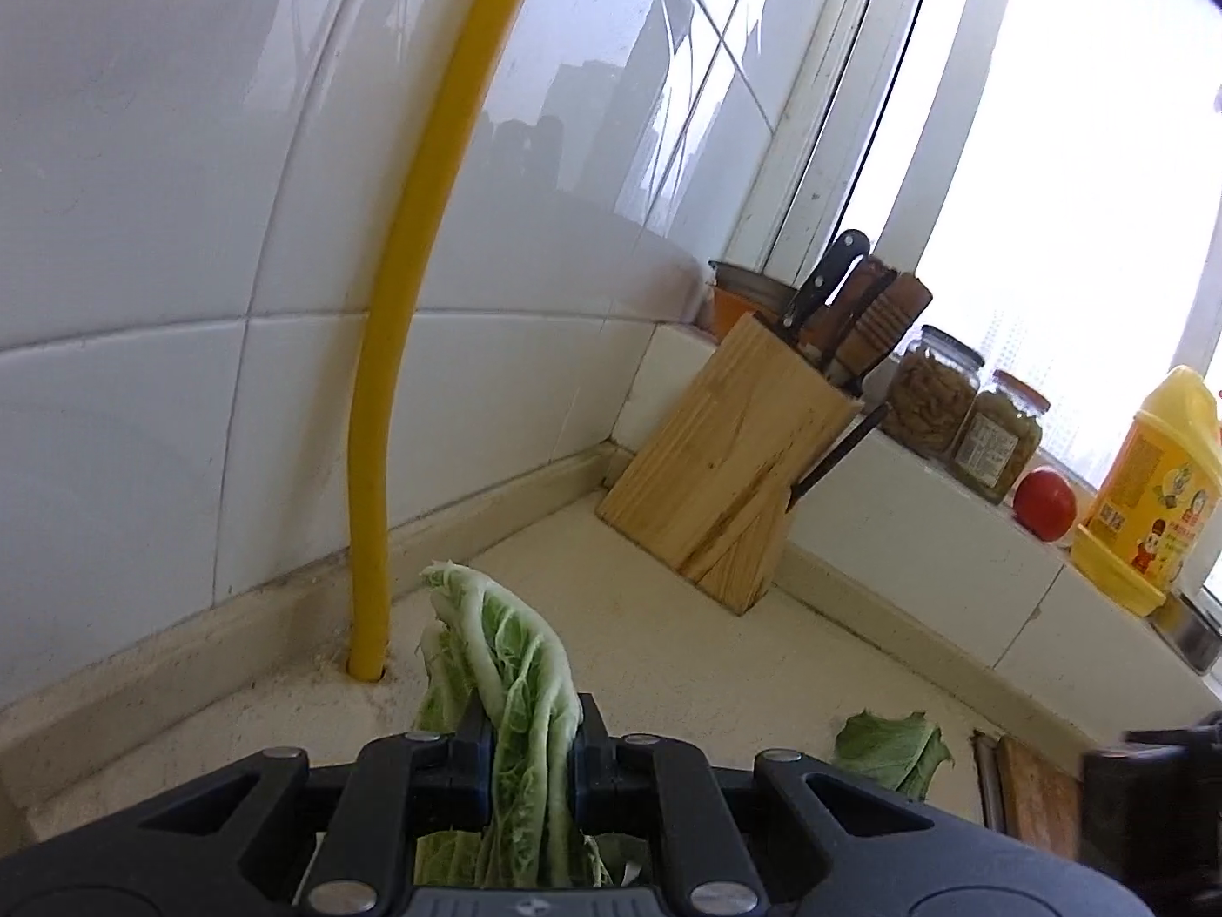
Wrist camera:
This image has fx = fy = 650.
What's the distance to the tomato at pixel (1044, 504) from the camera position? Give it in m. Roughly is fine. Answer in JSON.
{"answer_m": 0.47}
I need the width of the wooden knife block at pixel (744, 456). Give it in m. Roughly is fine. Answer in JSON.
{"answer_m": 0.12}
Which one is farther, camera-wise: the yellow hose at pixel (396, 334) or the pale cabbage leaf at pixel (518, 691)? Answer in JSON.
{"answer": "yellow hose"}
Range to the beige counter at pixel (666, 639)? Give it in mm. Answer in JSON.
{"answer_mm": 447}
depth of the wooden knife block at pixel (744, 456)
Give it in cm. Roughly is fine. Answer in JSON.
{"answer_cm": 48}
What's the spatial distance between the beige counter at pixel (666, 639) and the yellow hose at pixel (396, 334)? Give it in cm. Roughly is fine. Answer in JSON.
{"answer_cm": 29}
